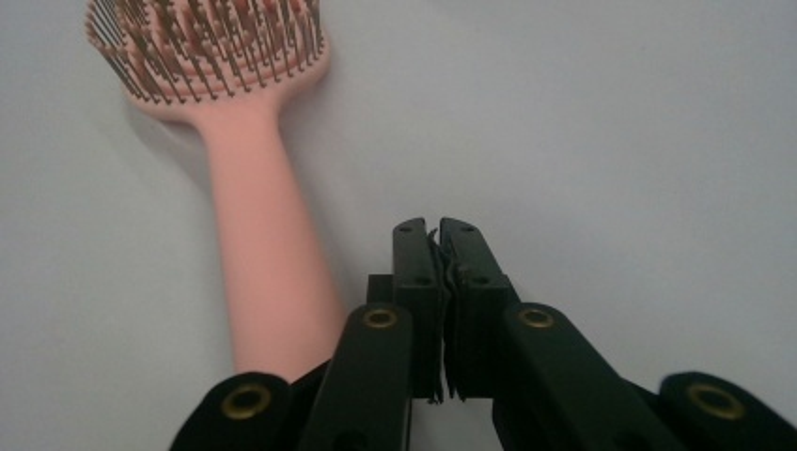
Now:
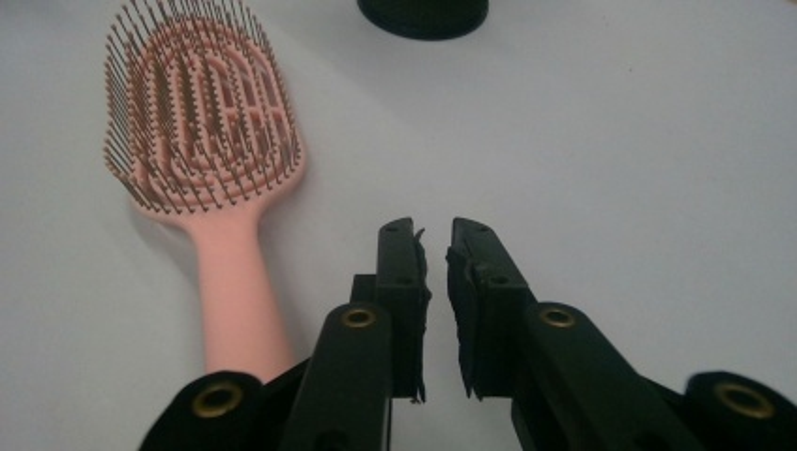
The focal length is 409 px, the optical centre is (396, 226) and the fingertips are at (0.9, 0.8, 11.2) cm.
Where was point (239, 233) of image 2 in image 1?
[257, 127]
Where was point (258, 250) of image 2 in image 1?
[281, 149]
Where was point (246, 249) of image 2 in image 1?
[267, 147]
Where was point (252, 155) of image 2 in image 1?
[268, 40]
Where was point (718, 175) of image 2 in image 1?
out of view
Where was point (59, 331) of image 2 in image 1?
[54, 245]
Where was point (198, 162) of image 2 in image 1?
[203, 48]
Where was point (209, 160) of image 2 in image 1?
[216, 45]
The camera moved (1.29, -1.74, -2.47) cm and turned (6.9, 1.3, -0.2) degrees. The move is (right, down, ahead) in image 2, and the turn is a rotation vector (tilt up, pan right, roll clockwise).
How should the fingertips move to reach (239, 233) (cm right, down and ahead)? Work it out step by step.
Match in image 1: (257, 127)
Lens distortion: small
Corrected for the turn = (257, 127) rotated by (-6.9, -1.3, 0.2) degrees = (250, 177)
Disparity in y = 177 - 233 = -56 px
Pixels from centre = 177 - 226 = -49 px
Depth = (focal length * move down - pixels from centre * move ahead) / disparity = (409 * (-1.74) - (-49) * (-2.47)) / (-56) = (-711.66 - 121.03) / (-56) = -832.69 / (-56) = 14.9 cm
Right of the camera = (x - centre x) * depth / focal length = (239 - 396) * 14.9 / 409 = -5.7 cm
Down from the camera = (y - centre y) * depth / focal length = (233 - 226) * 14.9 / 409 = 0.3 cm
Offset = (right, down, depth) - fingertips = (-5.7, 0.3, 14.9) - (0.9, 0.8, 11.2) = (-6.6, -0.5, 3.7) cm
Between the fingers? no
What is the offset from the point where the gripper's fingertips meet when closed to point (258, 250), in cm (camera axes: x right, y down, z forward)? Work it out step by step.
Match in image 1: (281, 149)
Lens distortion: small
Corrected for the turn = (281, 149) rotated by (-6.9, -1.3, 0.2) degrees = (273, 198)
Disparity in y = 198 - 250 = -52 px
Pixels from centre = 198 - 226 = -28 px
Depth = (focal length * move down - pixels from centre * move ahead) / disparity = (409 * (-1.74) - (-28) * (-2.47)) / (-52) = (-711.66 - 69.16) / (-52) = -780.82 / (-52) = 15.0 cm
Right of the camera = (x - centre x) * depth / focal length = (258 - 396) * 15.0 / 409 = -5.1 cm
Down from the camera = (y - centre y) * depth / focal length = (250 - 226) * 15.0 / 409 = 0.9 cm
Offset = (right, down, depth) - fingertips = (-5.1, 0.9, 15.0) - (0.9, 0.8, 11.2) = (-6.0, 0.1, 3.8) cm
Between the fingers? no
